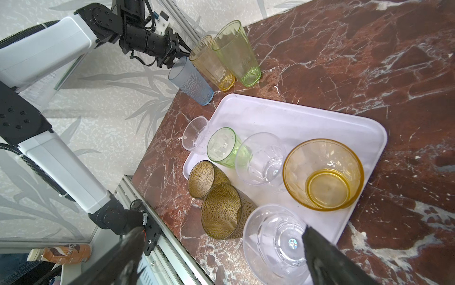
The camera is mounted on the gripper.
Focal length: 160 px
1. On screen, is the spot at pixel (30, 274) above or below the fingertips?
In the camera image, the spot at pixel (30, 274) is below the fingertips.
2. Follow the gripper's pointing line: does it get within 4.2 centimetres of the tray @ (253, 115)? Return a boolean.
False
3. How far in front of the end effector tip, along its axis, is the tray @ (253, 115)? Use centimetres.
About 33.8 centimetres, forward only.
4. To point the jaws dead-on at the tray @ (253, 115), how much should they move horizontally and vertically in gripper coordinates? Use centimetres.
The gripper should go 7.8 centimetres right and 3.6 centimetres down.
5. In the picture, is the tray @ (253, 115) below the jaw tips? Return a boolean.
False.
